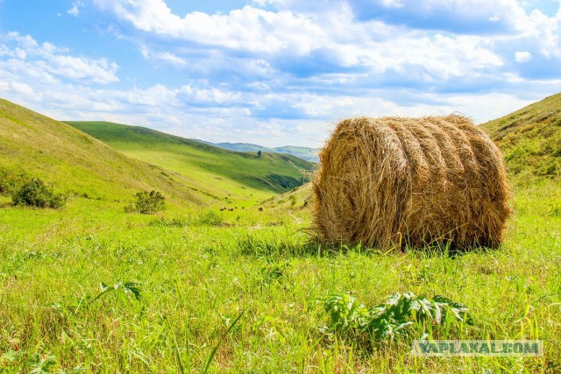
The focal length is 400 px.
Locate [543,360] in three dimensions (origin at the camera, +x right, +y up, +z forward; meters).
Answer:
(1.89, -1.25, 2.87)

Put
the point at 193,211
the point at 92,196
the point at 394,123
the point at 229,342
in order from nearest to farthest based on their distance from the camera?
the point at 229,342 < the point at 394,123 < the point at 193,211 < the point at 92,196

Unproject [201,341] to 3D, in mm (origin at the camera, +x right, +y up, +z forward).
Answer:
(-697, -1356, 3504)

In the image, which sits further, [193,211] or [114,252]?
[193,211]

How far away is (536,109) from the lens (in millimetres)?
41188

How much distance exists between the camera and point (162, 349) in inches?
127

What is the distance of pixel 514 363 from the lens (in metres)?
2.71

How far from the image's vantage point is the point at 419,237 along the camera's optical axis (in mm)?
8078

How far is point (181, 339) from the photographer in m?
3.48

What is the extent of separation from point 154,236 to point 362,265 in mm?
9094

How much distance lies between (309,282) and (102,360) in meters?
2.41

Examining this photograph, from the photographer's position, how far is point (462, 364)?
2.89 metres

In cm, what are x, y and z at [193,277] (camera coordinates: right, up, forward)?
(-114, -118, 521)

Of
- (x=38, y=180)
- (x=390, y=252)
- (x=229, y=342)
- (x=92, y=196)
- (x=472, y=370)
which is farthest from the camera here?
(x=92, y=196)

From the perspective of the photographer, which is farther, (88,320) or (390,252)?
(390,252)

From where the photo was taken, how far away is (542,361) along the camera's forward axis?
2863 millimetres

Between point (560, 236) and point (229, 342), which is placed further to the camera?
point (560, 236)

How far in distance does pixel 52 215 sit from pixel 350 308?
30.8m

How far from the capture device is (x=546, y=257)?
19.9 ft

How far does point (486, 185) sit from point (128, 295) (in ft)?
24.7

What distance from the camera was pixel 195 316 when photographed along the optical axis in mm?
3879

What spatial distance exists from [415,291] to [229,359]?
88.2 inches

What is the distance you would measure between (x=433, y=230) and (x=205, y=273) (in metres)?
4.92
